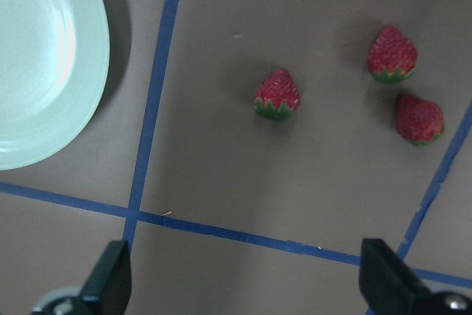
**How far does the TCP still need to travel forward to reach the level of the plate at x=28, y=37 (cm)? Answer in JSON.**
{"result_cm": 13.1}

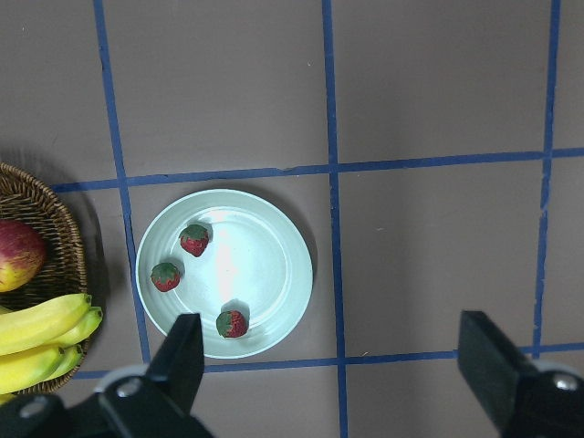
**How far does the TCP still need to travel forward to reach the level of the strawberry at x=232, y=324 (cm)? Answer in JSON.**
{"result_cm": 30.2}

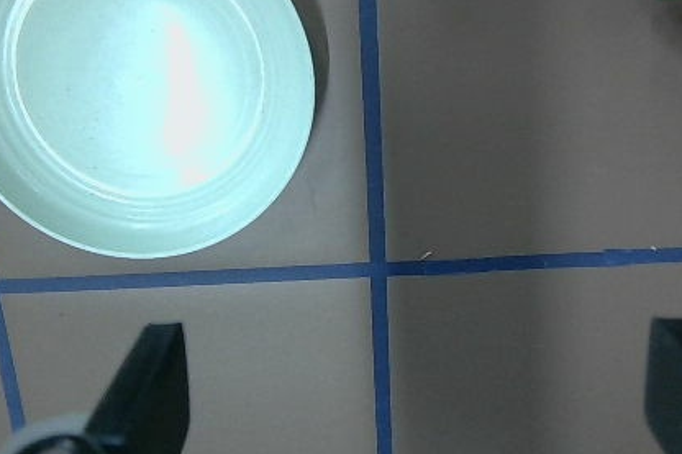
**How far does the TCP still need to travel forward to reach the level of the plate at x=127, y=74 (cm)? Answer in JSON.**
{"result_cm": 27.3}

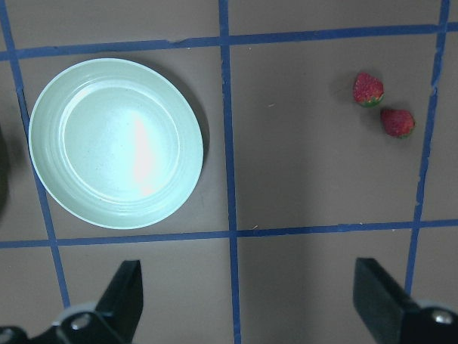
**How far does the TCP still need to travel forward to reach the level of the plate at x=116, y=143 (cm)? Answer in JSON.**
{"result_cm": 27.0}

